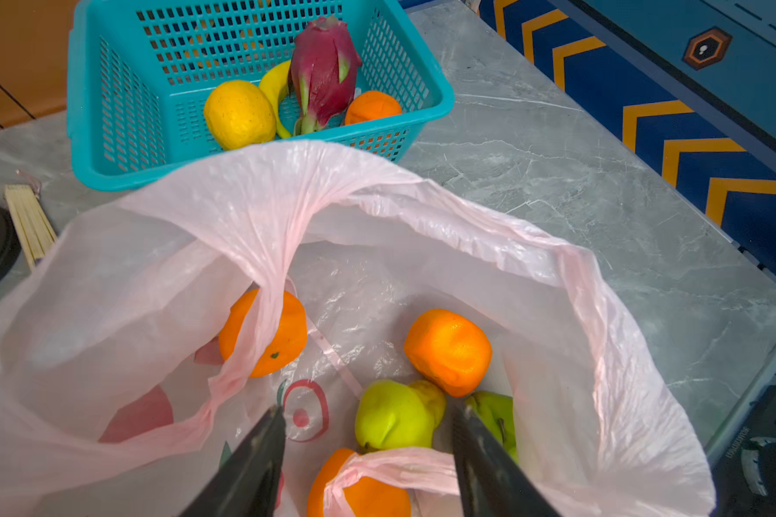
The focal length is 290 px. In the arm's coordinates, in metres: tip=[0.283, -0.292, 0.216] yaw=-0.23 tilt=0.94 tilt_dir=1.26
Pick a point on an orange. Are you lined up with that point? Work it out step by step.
Orange: at (447, 348)
Where the gripper would land if lowered vertically: (343, 418)
Offset right in the picture ≈ 0.083 m
Offset up in the picture ≈ 0.048 m
Picture right, in the arm's axes = (cos(yaw), sin(yaw)) = (cos(-0.23), sin(-0.23)) = (0.974, -0.228)
Picture up, in the arm's axes = (-sin(yaw), cos(yaw)) = (0.228, 0.974)
Move = offset right × picture right + offset up × picture up = 0.083 × (0.974, -0.228) + 0.048 × (0.228, 0.974) = (0.092, 0.028) m
Target = tip + move = (0.283, -0.292) + (0.092, 0.028) = (0.375, -0.264) m
Distance to move = √(0.092² + 0.028²) = 0.096 m
Lined up (within 0.02 m)? 0.096 ≥ 0.02, so no
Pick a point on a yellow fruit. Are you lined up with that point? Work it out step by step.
Yellow fruit: at (239, 114)
Where the gripper would land if lowered vertically: (343, 418)
Offset right in the picture ≈ -0.123 m
Offset up in the picture ≈ 0.275 m
Picture right, in the arm's axes = (cos(yaw), sin(yaw)) = (cos(-0.23), sin(-0.23)) = (0.974, -0.228)
Picture up, in the arm's axes = (-sin(yaw), cos(yaw)) = (0.228, 0.974)
Move = offset right × picture right + offset up × picture up = -0.123 × (0.974, -0.228) + 0.275 × (0.228, 0.974) = (-0.057, 0.296) m
Target = tip + move = (0.283, -0.292) + (-0.057, 0.296) = (0.226, 0.004) m
Distance to move = √((-0.057)² + 0.296²) = 0.301 m
Lined up (within 0.02 m)? 0.301 ≥ 0.02, so no
